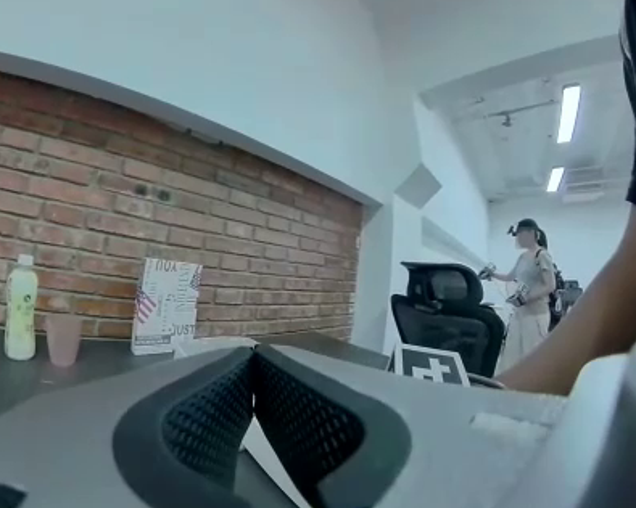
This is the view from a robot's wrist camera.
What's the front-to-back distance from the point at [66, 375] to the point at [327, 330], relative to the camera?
0.942 m

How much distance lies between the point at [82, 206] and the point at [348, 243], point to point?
1.201 m

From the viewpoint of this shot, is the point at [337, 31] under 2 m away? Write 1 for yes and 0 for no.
1

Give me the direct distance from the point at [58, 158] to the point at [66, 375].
0.558 m

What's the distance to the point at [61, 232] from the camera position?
0.416 m

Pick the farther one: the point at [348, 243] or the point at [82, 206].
the point at [348, 243]

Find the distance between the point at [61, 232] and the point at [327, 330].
1.171 m

